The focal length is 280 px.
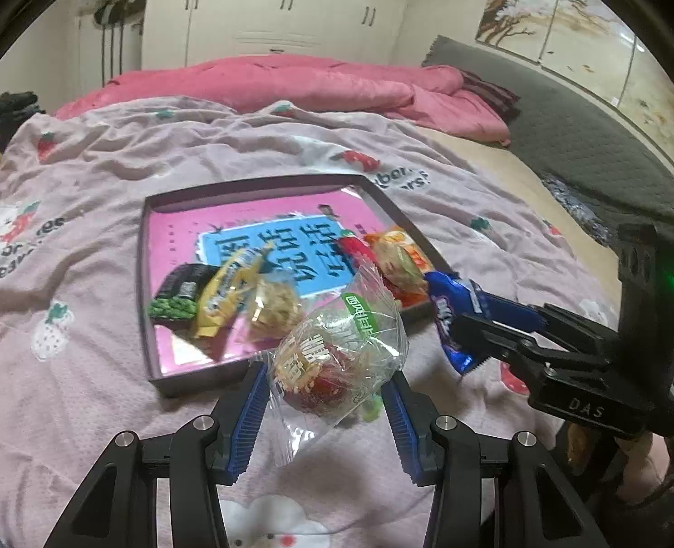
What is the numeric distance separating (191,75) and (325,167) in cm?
54.2

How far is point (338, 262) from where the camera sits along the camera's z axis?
11.81 inches

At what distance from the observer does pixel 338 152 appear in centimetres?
44.4

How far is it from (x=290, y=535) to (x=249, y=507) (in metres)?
0.03

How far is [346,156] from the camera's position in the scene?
0.44 meters

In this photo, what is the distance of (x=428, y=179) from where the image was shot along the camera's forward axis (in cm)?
47.1

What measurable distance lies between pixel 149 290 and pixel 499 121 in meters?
1.64

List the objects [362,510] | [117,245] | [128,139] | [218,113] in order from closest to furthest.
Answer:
[362,510] < [117,245] < [128,139] < [218,113]

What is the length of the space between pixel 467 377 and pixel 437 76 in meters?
1.64

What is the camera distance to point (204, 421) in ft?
0.23

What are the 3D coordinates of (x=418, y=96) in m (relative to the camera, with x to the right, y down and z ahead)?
(0.327, -0.711, 0.923)

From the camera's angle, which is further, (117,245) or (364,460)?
(117,245)

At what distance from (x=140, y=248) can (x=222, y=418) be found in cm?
21.7

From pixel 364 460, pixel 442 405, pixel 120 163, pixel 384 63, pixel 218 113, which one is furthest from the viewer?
pixel 384 63

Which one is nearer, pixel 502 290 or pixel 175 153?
pixel 502 290

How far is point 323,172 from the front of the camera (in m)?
0.43

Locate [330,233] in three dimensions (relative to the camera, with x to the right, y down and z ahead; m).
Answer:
(-0.008, -0.048, 0.331)

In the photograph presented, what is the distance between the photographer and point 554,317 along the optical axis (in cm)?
16.1

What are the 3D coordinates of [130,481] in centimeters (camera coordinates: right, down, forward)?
(-5.2, 5.1, 4.1)

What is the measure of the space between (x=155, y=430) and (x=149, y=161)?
38.6 centimetres

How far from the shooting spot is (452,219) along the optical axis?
41.7 cm

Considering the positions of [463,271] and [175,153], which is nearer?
[463,271]

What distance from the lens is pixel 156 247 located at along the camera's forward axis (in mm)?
249
